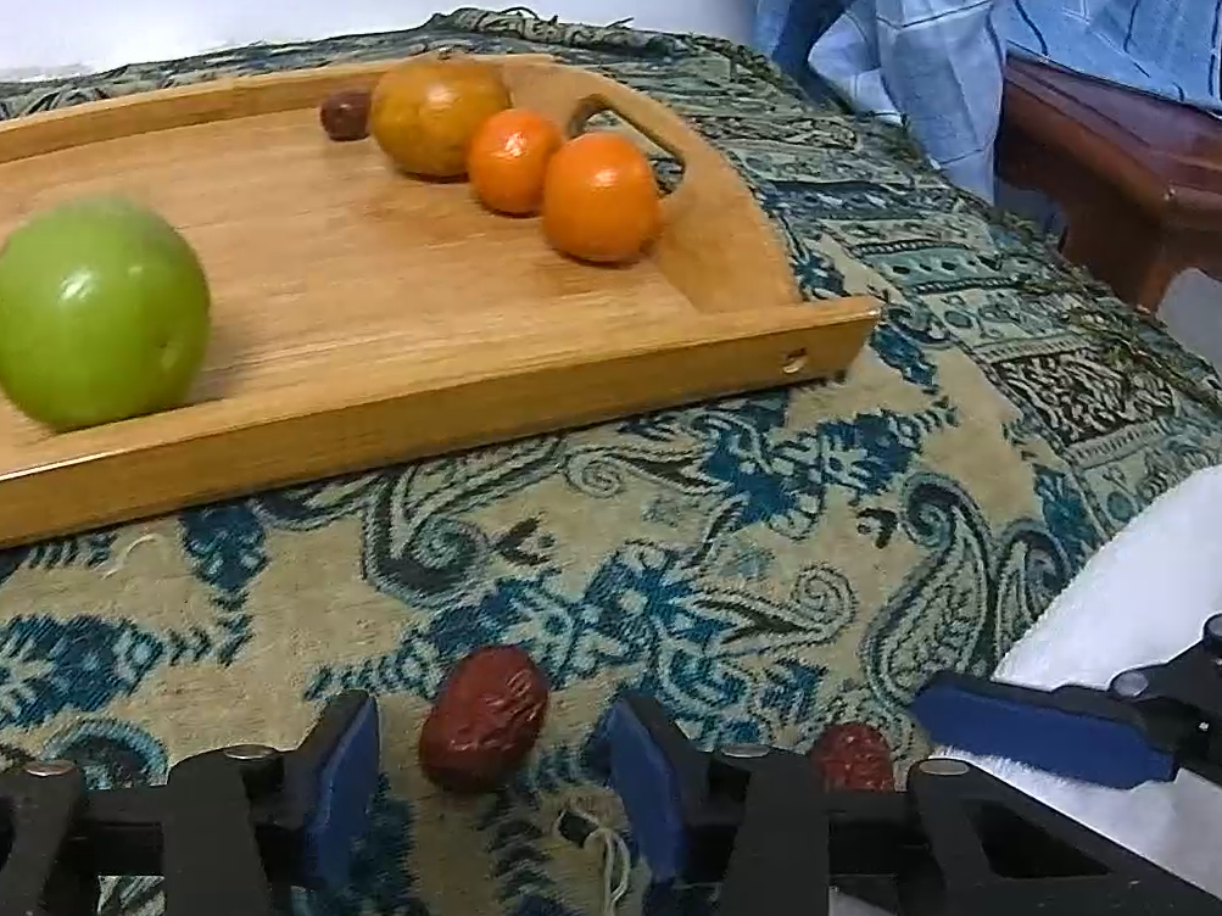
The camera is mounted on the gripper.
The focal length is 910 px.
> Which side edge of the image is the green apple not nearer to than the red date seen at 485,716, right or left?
Right.
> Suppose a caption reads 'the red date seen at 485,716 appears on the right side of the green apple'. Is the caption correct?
Yes.
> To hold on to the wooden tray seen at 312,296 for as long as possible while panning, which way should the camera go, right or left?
Left.
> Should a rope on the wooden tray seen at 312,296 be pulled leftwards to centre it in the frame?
No.
